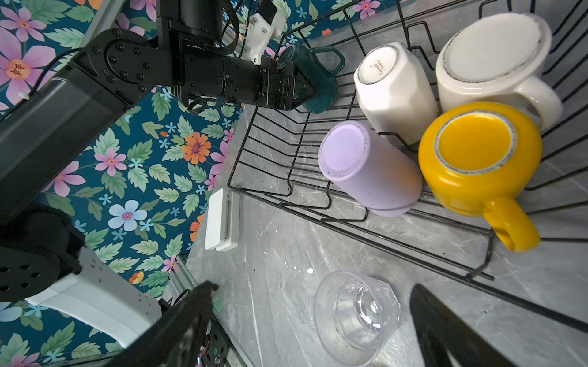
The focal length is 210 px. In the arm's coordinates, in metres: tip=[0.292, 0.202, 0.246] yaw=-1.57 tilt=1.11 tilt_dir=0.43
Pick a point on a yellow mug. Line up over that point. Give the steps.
Yellow mug: pixel (480, 143)
Where the gripper would land: (426, 292)
Offset right in the image ≈ 0.090 m
Offset up in the image ≈ 0.096 m
Image right, in the arm's axes = (cos(yaw), sin(yaw)) = (cos(-1.57), sin(-1.57)) = (0.001, -1.000)
Image up, in the arm's axes = (-sin(yaw), cos(yaw)) = (1.000, 0.001)
Move = offset right * image right + offset up * image up = 0.090 * (0.001, -1.000) + 0.096 * (1.000, 0.001) = (0.096, -0.090) m
Goal = tip + move = (0.292, 0.202) + (0.096, -0.090) = (0.388, 0.112) m
Length of the move = sqrt(0.096^2 + (-0.090)^2) = 0.132 m
Lined up already (within 0.02 m)? 0.132 >= 0.02, so no
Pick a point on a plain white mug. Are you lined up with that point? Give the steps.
Plain white mug: pixel (491, 60)
Where the gripper would land: (426, 292)
Offset right in the image ≈ 0.122 m
Offset up in the image ≈ 0.176 m
Image right, in the arm's axes = (cos(yaw), sin(yaw)) = (cos(-1.57), sin(-1.57)) = (0.001, -1.000)
Image up, in the arm's axes = (-sin(yaw), cos(yaw)) = (1.000, 0.001)
Move = offset right * image right + offset up * image up = 0.122 * (0.001, -1.000) + 0.176 * (1.000, 0.001) = (0.176, -0.122) m
Goal = tip + move = (0.292, 0.202) + (0.176, -0.122) = (0.468, 0.080) m
Length of the move = sqrt(0.176^2 + (-0.122)^2) = 0.214 m
Lined up (within 0.02 m)? 0.214 >= 0.02, so no
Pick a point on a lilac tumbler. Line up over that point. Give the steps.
Lilac tumbler: pixel (364, 164)
Where the gripper would land: (426, 292)
Offset right in the image ≈ 0.007 m, after correcting for the viewing angle (in raw pixels, the point is left of the landing spot)
Offset up in the image ≈ 0.096 m
Image right, in the arm's axes = (cos(yaw), sin(yaw)) = (cos(-1.57), sin(-1.57)) = (0.001, -1.000)
Image up, in the arm's axes = (-sin(yaw), cos(yaw)) = (1.000, 0.001)
Move = offset right * image right + offset up * image up = 0.007 * (0.001, -1.000) + 0.096 * (1.000, 0.001) = (0.096, -0.007) m
Goal = tip + move = (0.292, 0.202) + (0.096, -0.007) = (0.388, 0.195) m
Length of the move = sqrt(0.096^2 + (-0.007)^2) = 0.096 m
Lined up already (within 0.02 m)? 0.096 >= 0.02, so no
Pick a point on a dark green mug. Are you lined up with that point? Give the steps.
Dark green mug: pixel (297, 54)
Where the gripper would land: (426, 292)
Offset right in the image ≈ -0.085 m
Offset up in the image ≈ 0.340 m
Image right, in the arm's axes = (cos(yaw), sin(yaw)) = (cos(-1.57), sin(-1.57)) = (0.001, -1.000)
Image up, in the arm's axes = (-sin(yaw), cos(yaw)) = (1.000, 0.001)
Move = offset right * image right + offset up * image up = -0.085 * (0.001, -1.000) + 0.340 * (1.000, 0.001) = (0.340, 0.085) m
Goal = tip + move = (0.292, 0.202) + (0.340, 0.085) = (0.632, 0.287) m
Length of the move = sqrt(0.340^2 + 0.085^2) = 0.350 m
Lined up (within 0.02 m)? 0.350 >= 0.02, so no
